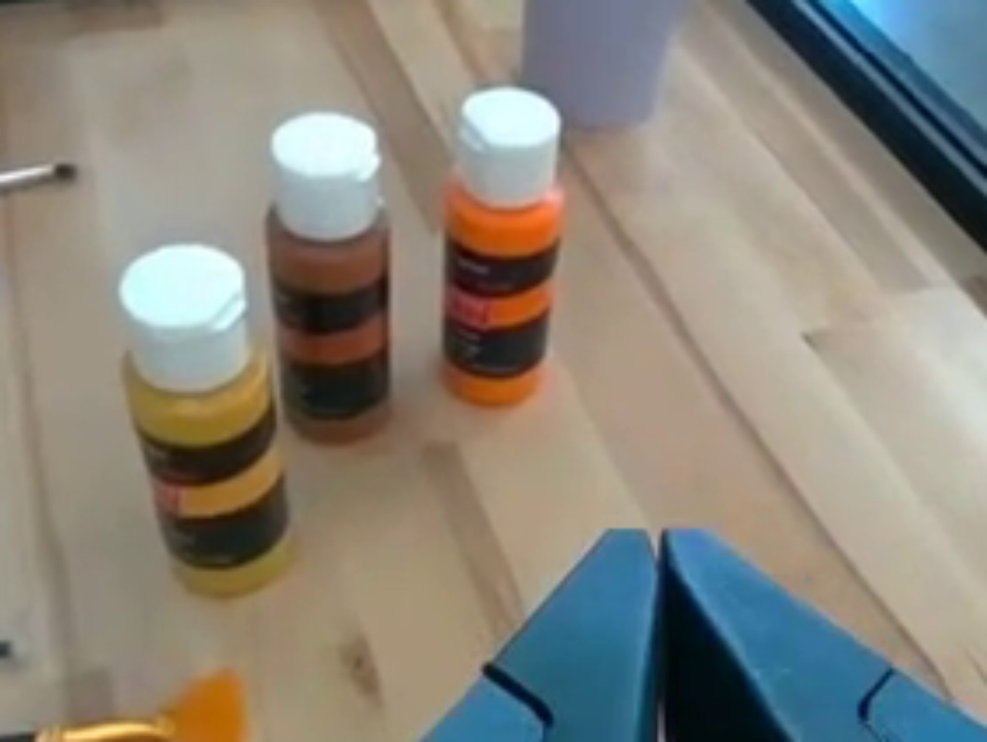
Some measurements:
Side to side, the width of the small brown bottle at (323, 222) is about 3.1 cm.
Measured point to point, the small brown bottle at (323, 222) and the white cap at (512, 124) are 5.6 cm apart.
The span of the white cap at (512, 124) from edge to edge is 2.5 cm.
